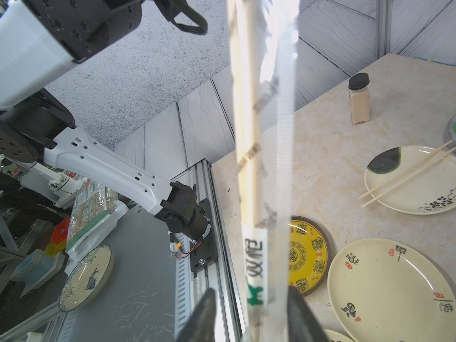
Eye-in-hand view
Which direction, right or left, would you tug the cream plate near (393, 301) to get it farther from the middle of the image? Right
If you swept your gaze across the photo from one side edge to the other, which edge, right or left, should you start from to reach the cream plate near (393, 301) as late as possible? Left
